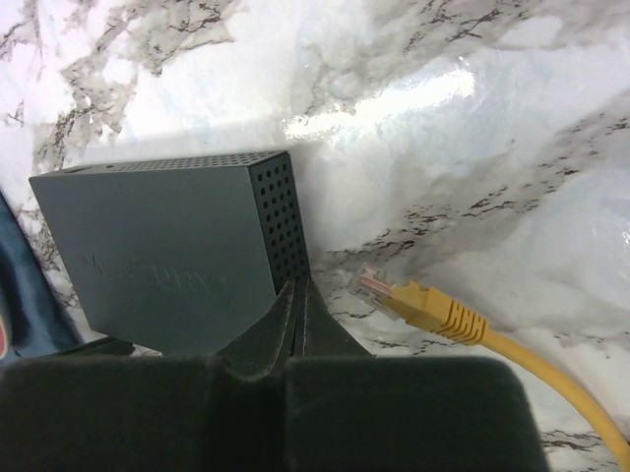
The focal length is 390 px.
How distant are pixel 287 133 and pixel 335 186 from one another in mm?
27

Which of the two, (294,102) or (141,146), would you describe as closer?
(294,102)

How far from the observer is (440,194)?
0.414 feet

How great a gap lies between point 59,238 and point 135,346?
0.291 feet

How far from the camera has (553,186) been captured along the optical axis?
0.109 metres

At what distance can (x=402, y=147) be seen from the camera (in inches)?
4.99

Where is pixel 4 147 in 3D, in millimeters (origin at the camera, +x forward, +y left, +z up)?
(261, 214, 62)

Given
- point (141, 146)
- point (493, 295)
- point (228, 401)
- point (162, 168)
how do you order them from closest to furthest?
point (228, 401) → point (493, 295) → point (162, 168) → point (141, 146)

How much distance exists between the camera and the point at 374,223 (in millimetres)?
143

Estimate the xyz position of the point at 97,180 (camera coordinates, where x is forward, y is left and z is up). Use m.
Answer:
(0.176, 0.101, 0.026)

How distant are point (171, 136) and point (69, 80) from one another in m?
0.074

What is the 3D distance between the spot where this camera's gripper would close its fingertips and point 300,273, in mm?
12

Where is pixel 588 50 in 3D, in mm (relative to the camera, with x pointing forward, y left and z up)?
(94, -67, 46)

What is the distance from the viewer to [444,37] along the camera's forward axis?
10.9 centimetres

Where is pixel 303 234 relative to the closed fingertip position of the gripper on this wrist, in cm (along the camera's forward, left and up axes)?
(1.0, 0.0, 2.1)

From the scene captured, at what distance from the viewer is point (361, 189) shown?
140mm

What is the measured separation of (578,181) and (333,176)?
0.252 ft

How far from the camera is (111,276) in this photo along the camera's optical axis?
7.98 inches

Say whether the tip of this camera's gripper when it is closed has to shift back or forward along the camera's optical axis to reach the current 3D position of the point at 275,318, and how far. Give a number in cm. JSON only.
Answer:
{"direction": "back", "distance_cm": 4.6}

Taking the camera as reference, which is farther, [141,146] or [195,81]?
[141,146]

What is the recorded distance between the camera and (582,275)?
114 mm

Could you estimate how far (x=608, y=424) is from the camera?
4.94 inches

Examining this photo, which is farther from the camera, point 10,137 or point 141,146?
point 10,137

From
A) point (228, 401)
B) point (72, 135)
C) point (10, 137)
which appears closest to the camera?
point (228, 401)

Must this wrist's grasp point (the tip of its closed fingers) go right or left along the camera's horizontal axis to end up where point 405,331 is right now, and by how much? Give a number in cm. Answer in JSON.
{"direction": "right", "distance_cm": 4.1}

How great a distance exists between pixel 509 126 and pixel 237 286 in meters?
0.111

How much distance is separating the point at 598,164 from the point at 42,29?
0.249 metres
